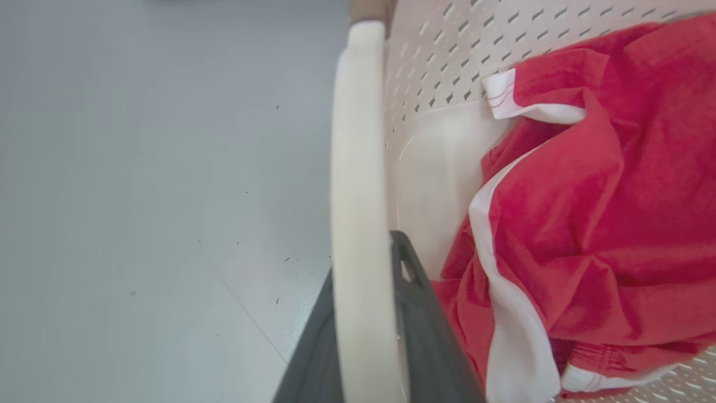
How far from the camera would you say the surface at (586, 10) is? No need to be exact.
139 millimetres.
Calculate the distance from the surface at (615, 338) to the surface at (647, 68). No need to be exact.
138 millimetres.
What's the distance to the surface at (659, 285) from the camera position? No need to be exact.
145 millimetres.
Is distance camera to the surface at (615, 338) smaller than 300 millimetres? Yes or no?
Yes.
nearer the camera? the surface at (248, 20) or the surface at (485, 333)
The surface at (485, 333).
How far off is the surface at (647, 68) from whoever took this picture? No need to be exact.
151 millimetres.
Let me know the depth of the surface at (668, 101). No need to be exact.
147 millimetres.
